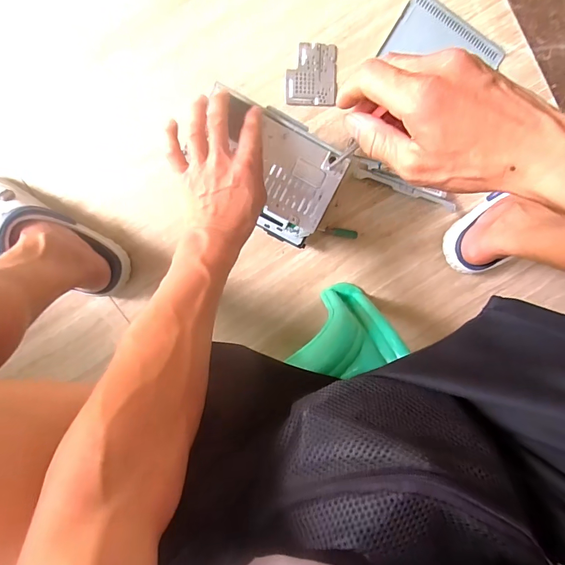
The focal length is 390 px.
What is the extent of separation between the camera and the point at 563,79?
622mm

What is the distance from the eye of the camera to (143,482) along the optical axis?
226 mm

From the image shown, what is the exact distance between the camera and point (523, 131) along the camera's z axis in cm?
23.1

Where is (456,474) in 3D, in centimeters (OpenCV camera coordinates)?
(10.8, 11.9, 24.4)

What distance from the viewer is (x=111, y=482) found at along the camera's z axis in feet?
0.70

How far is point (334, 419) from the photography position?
0.28m

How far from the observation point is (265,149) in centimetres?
44.1

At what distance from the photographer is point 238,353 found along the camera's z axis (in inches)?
16.83

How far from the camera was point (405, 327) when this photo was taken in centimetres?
69.2

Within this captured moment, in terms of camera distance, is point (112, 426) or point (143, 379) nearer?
point (112, 426)

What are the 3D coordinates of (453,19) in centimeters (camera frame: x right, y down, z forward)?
(26.3, -40.3, 60.2)

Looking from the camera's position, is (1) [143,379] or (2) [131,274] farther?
(2) [131,274]

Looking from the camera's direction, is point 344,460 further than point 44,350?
No

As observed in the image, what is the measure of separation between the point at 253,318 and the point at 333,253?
0.17 meters

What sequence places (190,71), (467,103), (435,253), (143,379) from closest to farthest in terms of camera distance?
1. (467,103)
2. (143,379)
3. (190,71)
4. (435,253)

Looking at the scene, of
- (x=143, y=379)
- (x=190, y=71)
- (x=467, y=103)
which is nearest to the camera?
(x=467, y=103)

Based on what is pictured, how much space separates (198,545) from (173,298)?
206mm

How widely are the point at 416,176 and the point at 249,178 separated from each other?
18.1 cm

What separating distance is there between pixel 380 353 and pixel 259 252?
265 mm

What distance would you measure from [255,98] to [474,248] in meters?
0.41

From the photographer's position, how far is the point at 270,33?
1.928 ft

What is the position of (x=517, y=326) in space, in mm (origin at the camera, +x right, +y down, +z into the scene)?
(206, 39, 343)

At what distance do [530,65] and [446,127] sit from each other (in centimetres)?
55.1
